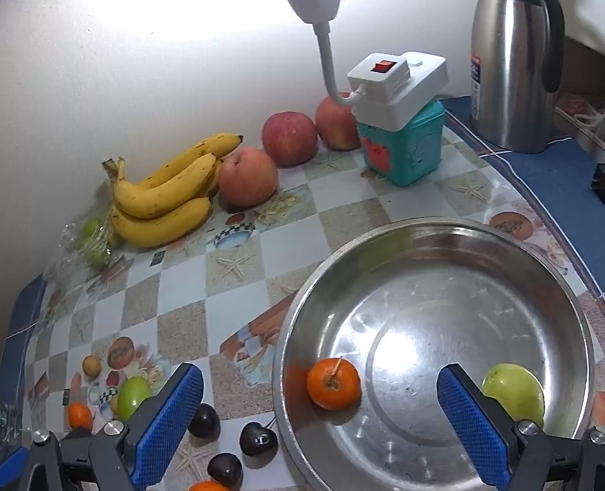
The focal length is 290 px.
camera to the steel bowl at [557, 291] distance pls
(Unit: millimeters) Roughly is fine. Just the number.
155
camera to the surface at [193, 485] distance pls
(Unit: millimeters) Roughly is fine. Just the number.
162
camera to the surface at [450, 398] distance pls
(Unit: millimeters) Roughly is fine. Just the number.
88
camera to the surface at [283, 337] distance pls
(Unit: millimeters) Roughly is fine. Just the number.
198
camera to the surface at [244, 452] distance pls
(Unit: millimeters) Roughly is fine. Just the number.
166
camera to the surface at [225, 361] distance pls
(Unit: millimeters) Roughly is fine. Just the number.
233
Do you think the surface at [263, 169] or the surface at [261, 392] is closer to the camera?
surface at [261, 392]
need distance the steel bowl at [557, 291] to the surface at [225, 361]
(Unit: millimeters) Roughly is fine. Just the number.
281
